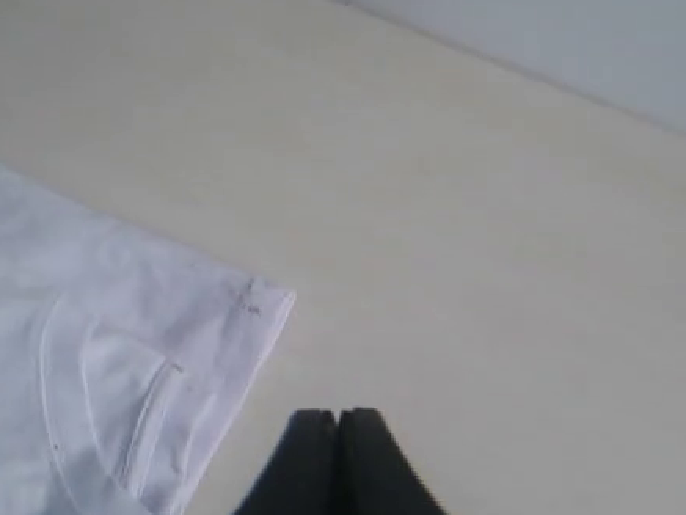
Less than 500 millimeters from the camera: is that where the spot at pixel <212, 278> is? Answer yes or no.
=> Yes
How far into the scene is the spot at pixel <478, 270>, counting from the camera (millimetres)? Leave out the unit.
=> 376
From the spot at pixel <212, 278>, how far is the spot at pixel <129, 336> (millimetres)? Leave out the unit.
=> 46
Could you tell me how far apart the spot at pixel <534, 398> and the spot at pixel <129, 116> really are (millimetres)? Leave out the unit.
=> 247
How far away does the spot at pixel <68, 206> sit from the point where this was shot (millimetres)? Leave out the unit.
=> 378
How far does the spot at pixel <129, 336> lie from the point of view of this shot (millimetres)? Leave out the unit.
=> 354
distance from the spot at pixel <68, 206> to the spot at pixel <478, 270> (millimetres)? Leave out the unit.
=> 202
